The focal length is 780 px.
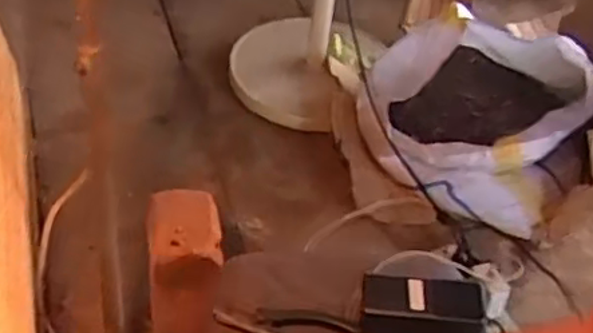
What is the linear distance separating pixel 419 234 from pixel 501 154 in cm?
21.8

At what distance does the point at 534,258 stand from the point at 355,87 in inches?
16.21

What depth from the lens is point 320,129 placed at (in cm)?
138.5

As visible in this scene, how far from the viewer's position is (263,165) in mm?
1324

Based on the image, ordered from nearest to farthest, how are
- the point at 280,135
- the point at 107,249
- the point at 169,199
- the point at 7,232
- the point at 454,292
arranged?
the point at 7,232 < the point at 454,292 < the point at 169,199 < the point at 107,249 < the point at 280,135

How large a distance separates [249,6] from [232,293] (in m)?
0.779

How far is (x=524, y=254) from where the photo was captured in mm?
1252

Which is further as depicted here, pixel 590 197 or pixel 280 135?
pixel 280 135

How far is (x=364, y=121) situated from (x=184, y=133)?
1.049 ft

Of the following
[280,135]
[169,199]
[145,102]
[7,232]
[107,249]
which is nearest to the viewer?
[7,232]

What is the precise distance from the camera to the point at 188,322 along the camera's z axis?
1.010m

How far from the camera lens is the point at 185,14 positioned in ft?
5.145

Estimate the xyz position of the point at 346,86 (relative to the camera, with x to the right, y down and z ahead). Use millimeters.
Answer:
(86, -141, 1368)

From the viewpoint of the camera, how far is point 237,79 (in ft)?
4.523

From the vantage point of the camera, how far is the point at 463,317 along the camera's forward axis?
80.9cm

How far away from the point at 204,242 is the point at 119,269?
0.974 feet

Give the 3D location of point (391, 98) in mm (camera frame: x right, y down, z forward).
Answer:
(157, -113, 1301)

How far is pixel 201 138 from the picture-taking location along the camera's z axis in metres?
1.382

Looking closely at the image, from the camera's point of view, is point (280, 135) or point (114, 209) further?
point (280, 135)

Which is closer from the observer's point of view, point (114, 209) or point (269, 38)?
point (114, 209)

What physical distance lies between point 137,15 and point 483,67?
0.670 meters

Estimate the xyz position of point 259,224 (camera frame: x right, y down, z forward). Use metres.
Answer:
(-0.060, 0.092, 1.241)

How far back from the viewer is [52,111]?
141.2cm
